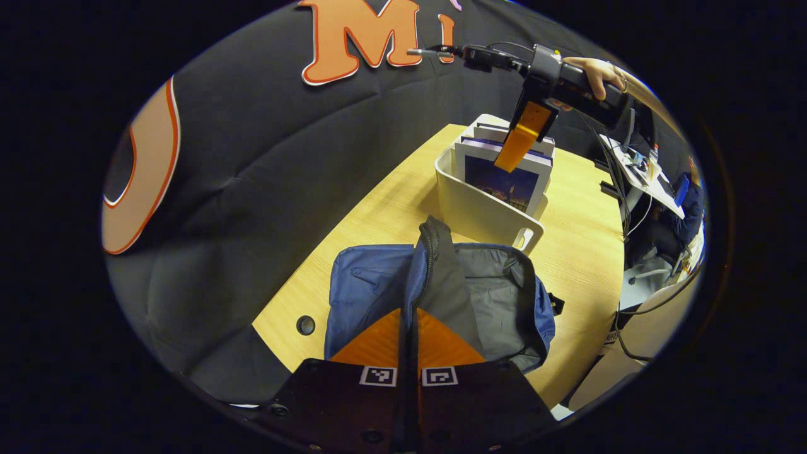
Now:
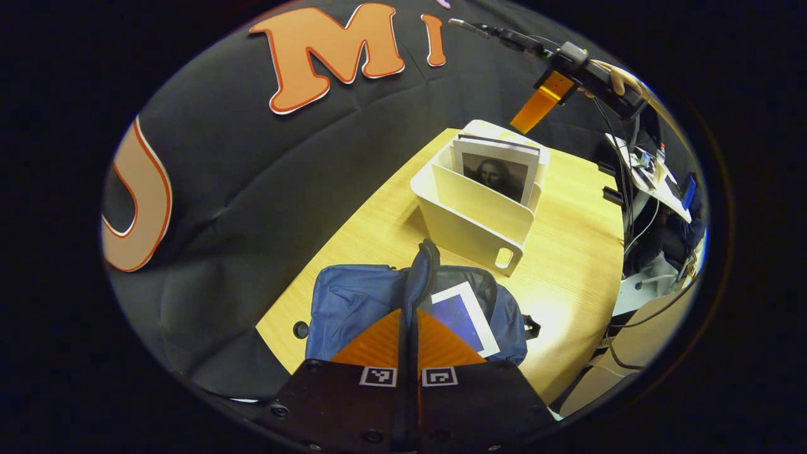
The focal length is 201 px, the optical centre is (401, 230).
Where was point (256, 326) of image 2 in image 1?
[253, 324]
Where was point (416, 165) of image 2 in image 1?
[424, 156]
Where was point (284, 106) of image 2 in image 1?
[315, 77]
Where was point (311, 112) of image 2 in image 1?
[338, 88]
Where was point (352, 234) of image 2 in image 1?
[360, 221]
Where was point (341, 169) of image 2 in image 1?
[356, 151]
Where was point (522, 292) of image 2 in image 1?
[540, 275]
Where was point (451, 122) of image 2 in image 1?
[452, 118]
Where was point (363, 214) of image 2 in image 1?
[371, 202]
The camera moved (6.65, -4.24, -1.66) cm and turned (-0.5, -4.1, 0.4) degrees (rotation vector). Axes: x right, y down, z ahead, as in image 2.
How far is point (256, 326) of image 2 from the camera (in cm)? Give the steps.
In image 1: (253, 324)
Lens distortion: too large to triangulate
Depth ≈ 43.2 cm
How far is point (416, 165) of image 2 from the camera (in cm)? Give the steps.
In image 1: (424, 156)
Lens distortion: too large to triangulate
Depth ≈ 67.3 cm
